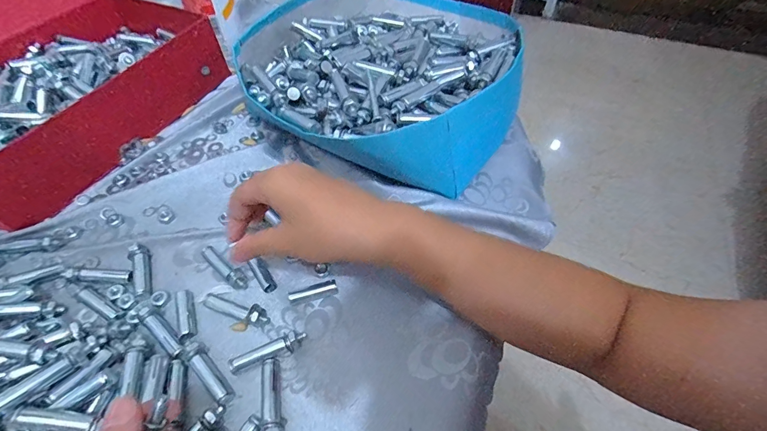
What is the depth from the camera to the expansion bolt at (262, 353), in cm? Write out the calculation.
Opposite edges: (230, 370), (307, 335)
Physical size across the line of sight ≈ 6.2 cm
Size in the image = √((307 - 230)² + (370 - 335)²) = 85 px
Focal length ≈ 380 px
Distance from the camera = focal length × physical size / size in the image = 380 × 6.2 / 85 = 27.7 cm
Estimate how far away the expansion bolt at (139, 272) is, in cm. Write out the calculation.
Opposite edges: (136, 243), (146, 295)
Physical size across the line of sight ≈ 4.5 cm
Size in the image = √((146 - 136)² + (295 - 243)²) = 53 px
Distance from the camera = focal length × physical size / size in the image = 380 × 4.5 / 53 = 32.3 cm
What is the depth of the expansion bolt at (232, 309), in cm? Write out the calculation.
Opposite edges: (205, 297), (270, 320)
Physical size across the line of sight ≈ 5.5 cm
Size in the image = √((270 - 205)² + (320 - 297)²) = 69 px
Distance from the camera = focal length × physical size / size in the image = 380 × 5.5 / 69 = 30.3 cm
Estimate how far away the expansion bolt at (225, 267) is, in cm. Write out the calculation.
Opposite edges: (204, 247), (246, 288)
Physical size across the line of sight ≈ 5.0 cm
Size in the image = √((246 - 204)² + (288 - 247)²) = 59 px
Distance from the camera = focal length × physical size / size in the image = 380 × 5.0 / 59 = 32.2 cm
